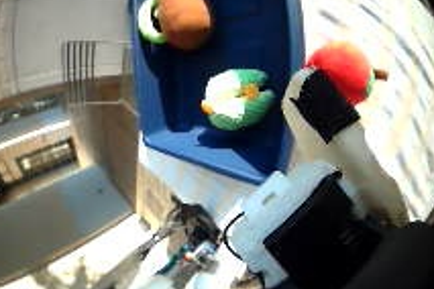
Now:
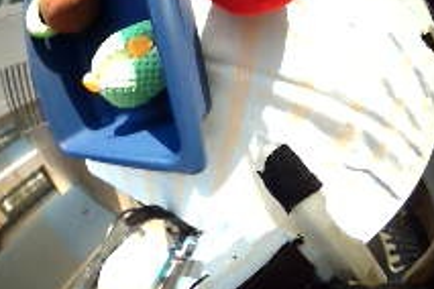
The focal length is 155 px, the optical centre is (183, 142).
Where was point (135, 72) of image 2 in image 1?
[244, 110]
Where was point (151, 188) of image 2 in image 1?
[200, 190]
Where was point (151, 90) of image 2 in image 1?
[247, 123]
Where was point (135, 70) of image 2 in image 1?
[244, 108]
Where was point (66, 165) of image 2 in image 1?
[96, 144]
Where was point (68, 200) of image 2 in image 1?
[86, 175]
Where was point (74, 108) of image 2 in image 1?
[162, 110]
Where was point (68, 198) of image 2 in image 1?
[86, 173]
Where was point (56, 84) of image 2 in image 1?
[152, 85]
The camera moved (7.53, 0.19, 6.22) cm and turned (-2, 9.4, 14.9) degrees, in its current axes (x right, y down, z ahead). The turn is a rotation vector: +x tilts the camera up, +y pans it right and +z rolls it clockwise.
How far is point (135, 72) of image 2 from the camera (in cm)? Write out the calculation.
Match in image 1: (244, 110)
Lens distortion: too large to triangulate
Depth by eye ~ 12.8 cm
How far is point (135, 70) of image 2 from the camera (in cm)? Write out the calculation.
Match in image 1: (244, 108)
Lens distortion: too large to triangulate
Depth by eye ~ 12.8 cm
